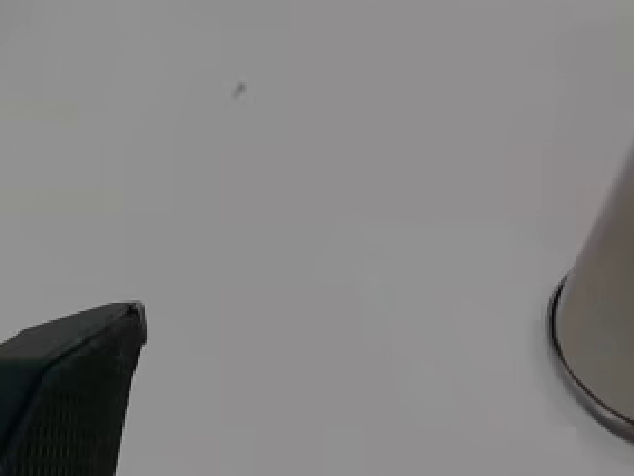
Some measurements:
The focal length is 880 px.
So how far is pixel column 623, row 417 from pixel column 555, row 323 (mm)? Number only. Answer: 29
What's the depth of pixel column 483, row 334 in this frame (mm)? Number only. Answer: 221
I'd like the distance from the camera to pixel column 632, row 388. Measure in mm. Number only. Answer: 189
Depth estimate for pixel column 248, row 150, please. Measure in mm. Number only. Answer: 264
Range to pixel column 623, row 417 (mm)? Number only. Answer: 194
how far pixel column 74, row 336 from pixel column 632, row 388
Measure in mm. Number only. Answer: 140
